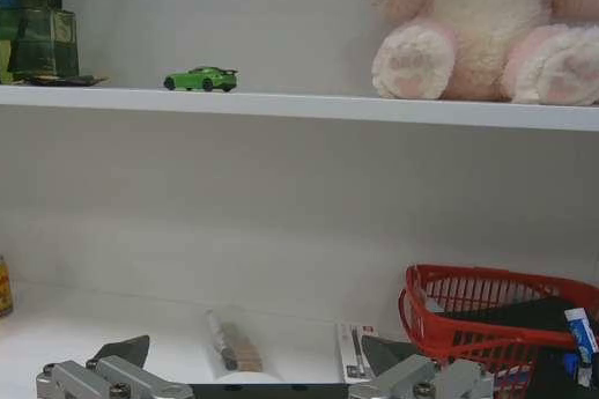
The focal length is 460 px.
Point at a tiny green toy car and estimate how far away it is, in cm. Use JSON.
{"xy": [200, 79], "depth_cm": 46.5}
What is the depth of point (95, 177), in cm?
73.6
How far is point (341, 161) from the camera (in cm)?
64.3
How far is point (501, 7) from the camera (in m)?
0.43
